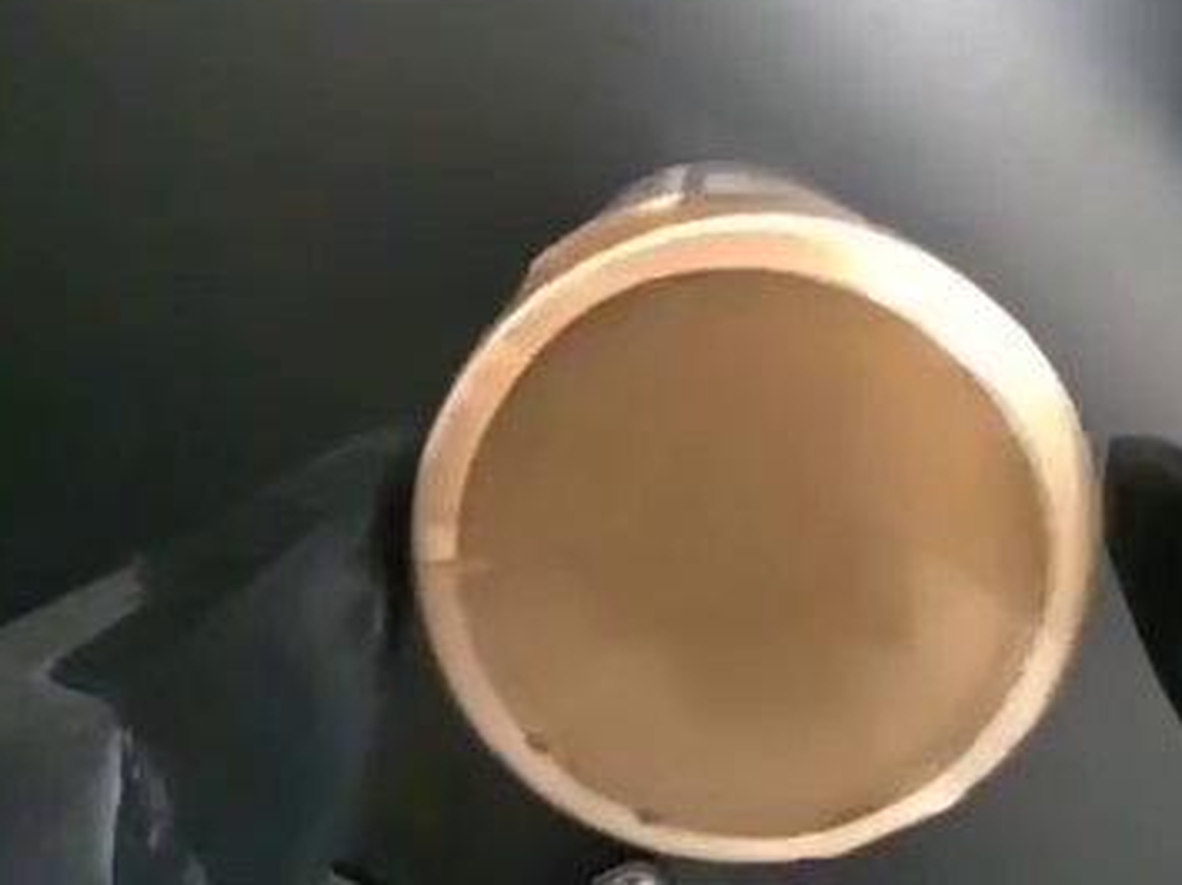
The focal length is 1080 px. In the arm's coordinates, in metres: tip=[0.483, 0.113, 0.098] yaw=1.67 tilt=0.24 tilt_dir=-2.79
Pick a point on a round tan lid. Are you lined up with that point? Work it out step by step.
Round tan lid: pixel (749, 559)
Where the gripper would land: (764, 474)
Gap right in the image ≈ -0.002 m
Gap up in the image ≈ -0.001 m
Image right, in the arm's axes = (cos(yaw), sin(yaw)) = (cos(1.67), sin(1.67)) = (-0.099, 0.995)
Image up, in the arm's axes = (-sin(yaw), cos(yaw)) = (-0.995, -0.099)
Move = gap right · image right + gap up · image up = -0.002 · (-0.099, 0.995) + (-0.001) · (-0.995, -0.099) = (0.001, -0.002) m
Goal = tip + move = (0.483, 0.113) + (0.001, -0.002) = (0.484, 0.111) m
Distance to move = √(0.001² + (-0.002)²) = 0.002 m
Lined up (within 0.02 m)? 0.002 < 0.02, so yes
